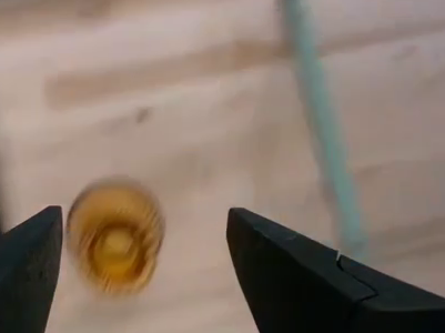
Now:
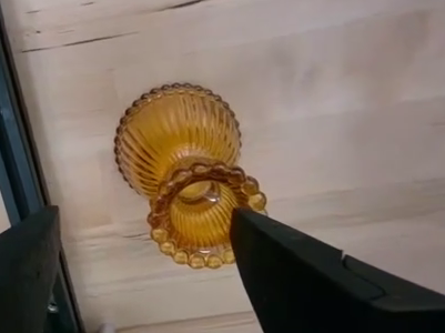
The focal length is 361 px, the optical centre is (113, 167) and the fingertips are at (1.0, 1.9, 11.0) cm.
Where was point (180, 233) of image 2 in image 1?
[109, 273]
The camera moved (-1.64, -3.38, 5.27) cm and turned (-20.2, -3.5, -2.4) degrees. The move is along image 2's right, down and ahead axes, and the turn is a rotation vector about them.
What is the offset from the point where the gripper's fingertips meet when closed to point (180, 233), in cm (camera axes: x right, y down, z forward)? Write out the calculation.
In image 1: (109, 273)
Lens distortion: small
Corrected for the turn = (109, 273) rotated by (20.2, 3.5, 2.4) degrees = (129, 143)
Parallax in y = 143 - 233 = -90 px
Pixels from centre = 143 - 167 = -24 px
Depth = (focal length * move down - pixels from centre * move ahead) / parallax = (361 * (-3.38) - (-24) * 5.27) / (-90) = (-1220.18 - (-126.48)) / (-90) = -1093.7 / (-90) = 12.2 cm
Right of the camera = (x - centre x) * depth / focal length = (180 - 113) * 12.2 / 361 = 2.3 cm
Down from the camera = (y - centre y) * depth / focal length = (233 - 167) * 12.2 / 361 = 2.2 cm
From the fingertips = (right, down, depth) - fingertips = (2.3, 2.2, 12.2) - (1.0, 1.9, 11.0) = (1.3, 0.3, 1.2) cm
Would closing now pinch that exact spot? maybe
